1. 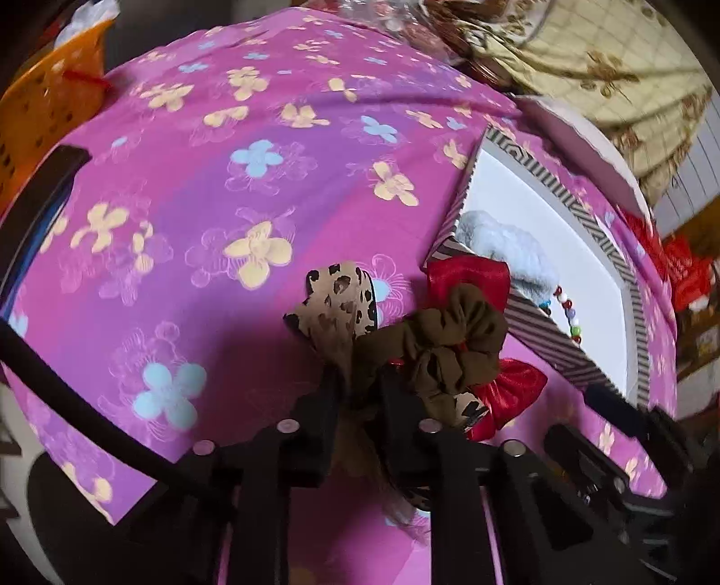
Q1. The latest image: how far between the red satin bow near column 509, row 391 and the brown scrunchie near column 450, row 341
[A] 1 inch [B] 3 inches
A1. B

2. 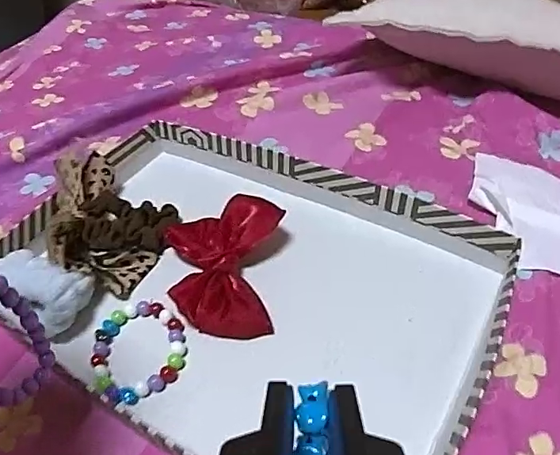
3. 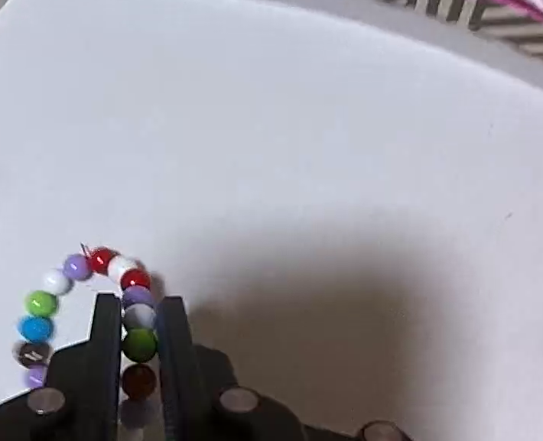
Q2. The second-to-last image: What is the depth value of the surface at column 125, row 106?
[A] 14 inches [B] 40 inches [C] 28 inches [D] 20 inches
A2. D

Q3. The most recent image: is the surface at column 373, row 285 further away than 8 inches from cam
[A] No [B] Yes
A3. A

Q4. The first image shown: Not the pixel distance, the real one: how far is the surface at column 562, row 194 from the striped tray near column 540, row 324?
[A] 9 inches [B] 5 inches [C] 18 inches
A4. A

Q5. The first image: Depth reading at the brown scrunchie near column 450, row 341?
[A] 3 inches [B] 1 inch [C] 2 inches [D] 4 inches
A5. D

